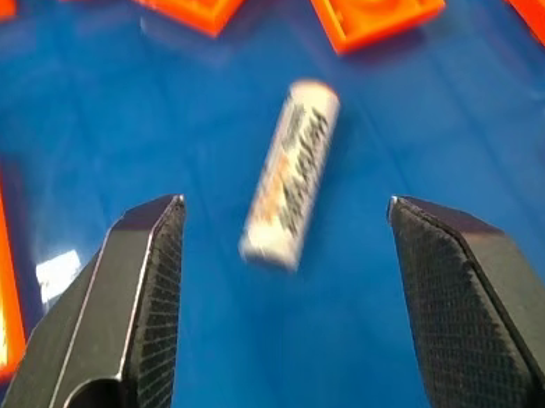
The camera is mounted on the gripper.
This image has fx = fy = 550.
The z-distance from the camera to the point at (372,73) is 16.3 cm.
The image puts the point at (367,39) at a depth of 16.0 cm.
Seen from the camera, the point at (416,103) lies at a depth of 16.0 cm.
The camera is separated from the point at (160,43) by 16.3 cm.
The z-distance from the camera to the point at (292,71) is 16.2 cm.
